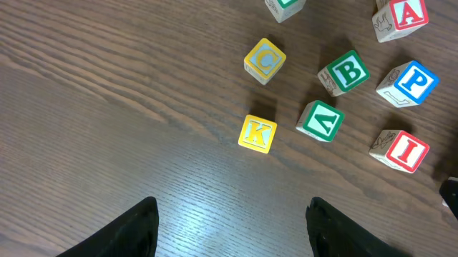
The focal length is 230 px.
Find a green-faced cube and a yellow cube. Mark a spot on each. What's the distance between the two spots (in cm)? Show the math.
Green-faced cube: pixel (344, 74), depth ≈ 21.3 cm
Yellow cube: pixel (265, 60), depth ≈ 21.8 cm
Gap across the image ≈ 7.4 cm
Depth gap = 21.8 - 21.3 = 0.5 cm
Distance = √(gap across the image² + depth gap²) = √(7.4² + 0.5²) = 7.4 cm
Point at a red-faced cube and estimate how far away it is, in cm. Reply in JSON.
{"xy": [399, 150], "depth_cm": 20.9}
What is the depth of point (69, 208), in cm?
26.4
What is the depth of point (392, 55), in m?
0.238
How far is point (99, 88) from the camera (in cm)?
26.1
